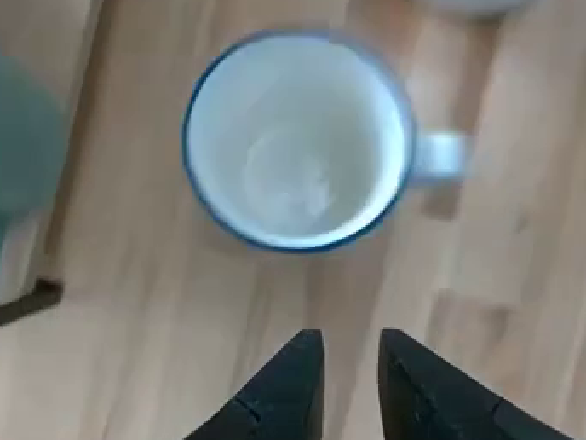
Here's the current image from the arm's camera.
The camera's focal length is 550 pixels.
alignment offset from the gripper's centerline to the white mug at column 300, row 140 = 0.5 inches to the left, then 0.5 inches up
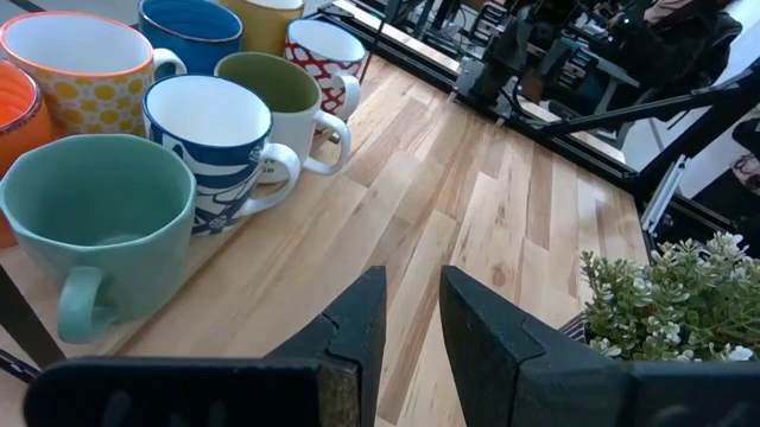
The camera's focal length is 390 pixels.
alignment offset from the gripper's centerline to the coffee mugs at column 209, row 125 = 5.0 inches to the left, then 1.0 inches up
